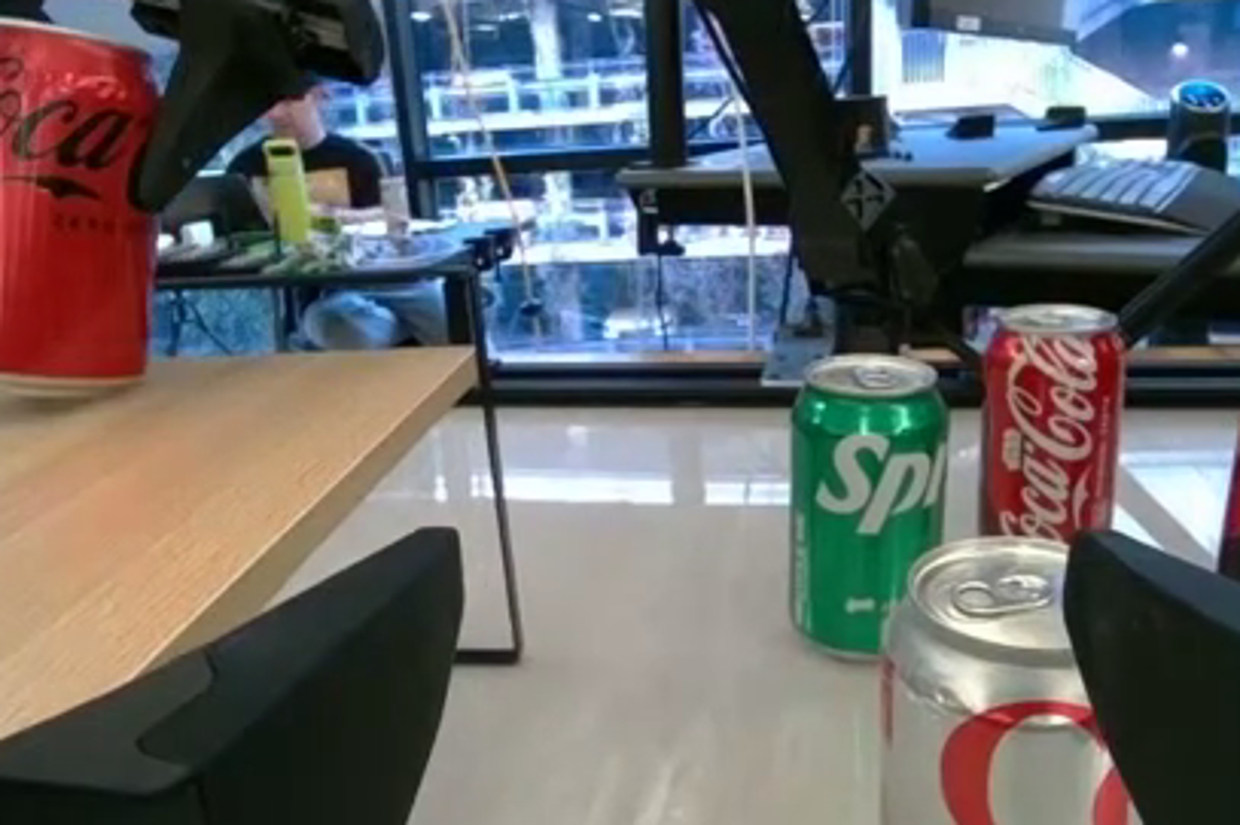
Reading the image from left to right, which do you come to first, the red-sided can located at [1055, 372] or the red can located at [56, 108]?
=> the red can
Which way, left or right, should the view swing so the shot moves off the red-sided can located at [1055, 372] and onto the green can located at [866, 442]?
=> left
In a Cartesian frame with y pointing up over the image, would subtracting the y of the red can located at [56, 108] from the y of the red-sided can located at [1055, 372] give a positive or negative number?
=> negative
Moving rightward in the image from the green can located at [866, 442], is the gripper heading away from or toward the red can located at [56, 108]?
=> away from
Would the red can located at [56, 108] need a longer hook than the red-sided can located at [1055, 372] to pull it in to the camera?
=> no
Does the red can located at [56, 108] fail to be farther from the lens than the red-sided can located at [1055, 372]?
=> yes
